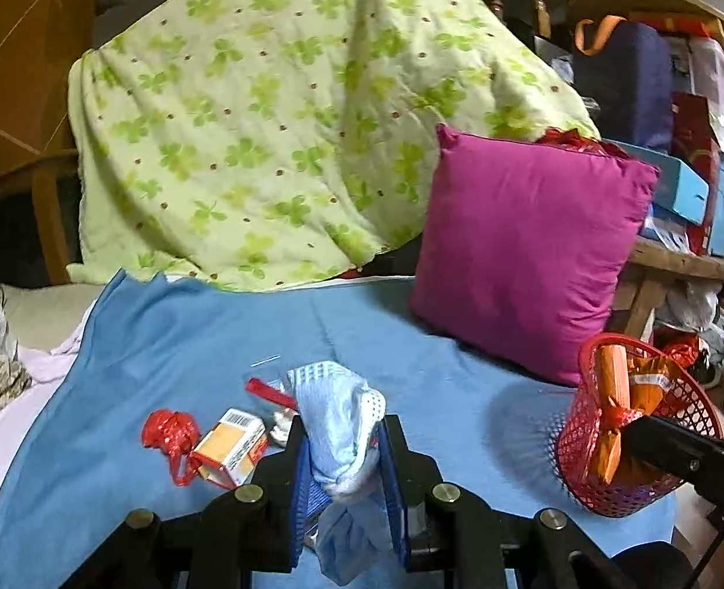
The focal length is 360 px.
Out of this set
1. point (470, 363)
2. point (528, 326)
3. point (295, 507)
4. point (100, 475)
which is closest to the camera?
point (295, 507)

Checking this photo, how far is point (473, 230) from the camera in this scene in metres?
0.534

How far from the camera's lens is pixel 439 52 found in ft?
2.287

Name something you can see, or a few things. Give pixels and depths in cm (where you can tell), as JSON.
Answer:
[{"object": "magenta pillow", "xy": [522, 248], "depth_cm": 47.7}, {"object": "blue sheet", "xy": [155, 353], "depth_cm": 56.0}, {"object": "red mesh basket", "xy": [581, 448]}, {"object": "green clover quilt", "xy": [272, 126], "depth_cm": 95.4}, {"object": "red ribbon", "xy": [269, 391], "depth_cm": 35.9}, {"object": "orange-and-white carton", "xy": [231, 446], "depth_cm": 33.3}]

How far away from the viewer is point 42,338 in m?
0.551

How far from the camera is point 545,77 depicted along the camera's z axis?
646mm

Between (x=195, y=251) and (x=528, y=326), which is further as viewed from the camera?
(x=195, y=251)

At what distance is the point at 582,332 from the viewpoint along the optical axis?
442mm

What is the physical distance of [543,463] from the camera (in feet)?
1.204

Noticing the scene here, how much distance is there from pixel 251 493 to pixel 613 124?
0.922 m

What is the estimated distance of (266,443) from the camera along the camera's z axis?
1.254 feet

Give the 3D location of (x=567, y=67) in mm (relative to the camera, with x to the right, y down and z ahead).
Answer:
(649, -729, 817)

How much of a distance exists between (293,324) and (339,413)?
1.903 feet

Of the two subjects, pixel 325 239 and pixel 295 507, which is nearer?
pixel 295 507

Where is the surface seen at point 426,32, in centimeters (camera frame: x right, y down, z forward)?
(17.2, -66.8, 71.8)

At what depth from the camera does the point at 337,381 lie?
0.112 meters

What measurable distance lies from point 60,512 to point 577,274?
73.1 cm

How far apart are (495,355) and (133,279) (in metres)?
0.734
